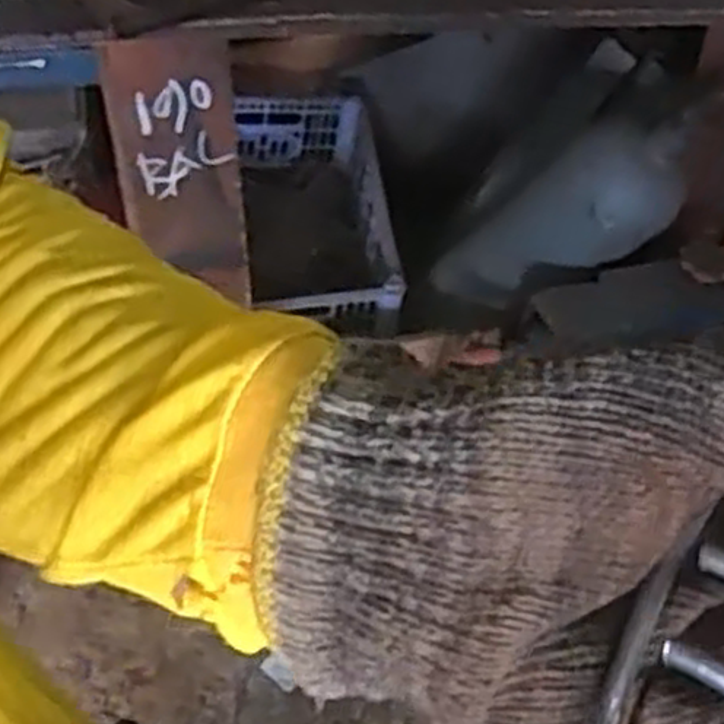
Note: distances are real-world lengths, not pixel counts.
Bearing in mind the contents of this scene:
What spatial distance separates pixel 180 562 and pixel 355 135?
1.494 meters

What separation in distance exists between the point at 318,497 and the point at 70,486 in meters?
0.080

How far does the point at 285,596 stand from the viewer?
229 mm

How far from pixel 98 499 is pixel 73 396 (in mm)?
30

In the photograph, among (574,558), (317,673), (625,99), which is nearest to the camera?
(574,558)

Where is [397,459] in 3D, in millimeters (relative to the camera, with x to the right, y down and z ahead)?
(8, 20, 219)

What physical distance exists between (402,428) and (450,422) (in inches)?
0.49

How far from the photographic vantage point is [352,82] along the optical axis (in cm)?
183.6

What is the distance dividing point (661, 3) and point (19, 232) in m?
0.905

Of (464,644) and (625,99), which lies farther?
(625,99)

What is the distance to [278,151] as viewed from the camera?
1.694m

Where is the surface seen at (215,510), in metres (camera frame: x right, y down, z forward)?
(-0.033, 0.033, 0.245)

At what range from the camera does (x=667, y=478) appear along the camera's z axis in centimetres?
19.8

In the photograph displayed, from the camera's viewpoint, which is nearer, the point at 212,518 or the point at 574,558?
the point at 574,558

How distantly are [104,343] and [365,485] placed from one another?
0.305ft

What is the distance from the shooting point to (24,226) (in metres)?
0.309

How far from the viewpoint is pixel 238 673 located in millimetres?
1356

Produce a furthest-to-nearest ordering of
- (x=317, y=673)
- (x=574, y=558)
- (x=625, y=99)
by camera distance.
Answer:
(x=625, y=99), (x=317, y=673), (x=574, y=558)

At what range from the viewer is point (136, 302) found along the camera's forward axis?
0.945 feet

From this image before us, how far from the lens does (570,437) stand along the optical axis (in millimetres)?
199

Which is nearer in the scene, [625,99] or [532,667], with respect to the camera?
[532,667]

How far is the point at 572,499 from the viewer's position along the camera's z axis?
0.200 metres

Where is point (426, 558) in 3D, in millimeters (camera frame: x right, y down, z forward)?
(13, 39, 214)
